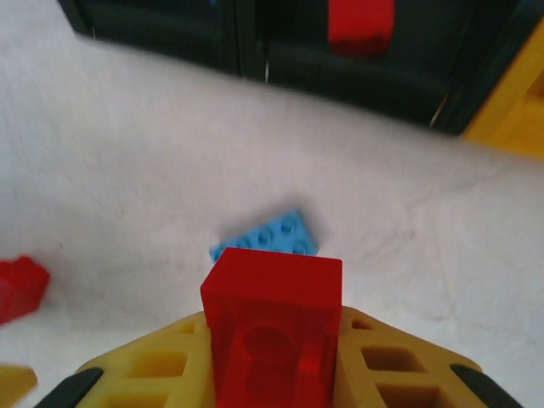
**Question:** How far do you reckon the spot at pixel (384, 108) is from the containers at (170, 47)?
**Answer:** roughly 12.7 cm

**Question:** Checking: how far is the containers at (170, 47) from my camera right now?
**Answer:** roughly 19.5 cm

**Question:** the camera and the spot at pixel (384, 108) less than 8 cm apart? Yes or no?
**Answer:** no

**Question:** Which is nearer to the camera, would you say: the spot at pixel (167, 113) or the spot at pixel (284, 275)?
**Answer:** the spot at pixel (284, 275)

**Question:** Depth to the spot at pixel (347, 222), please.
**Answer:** roughly 21.3 cm

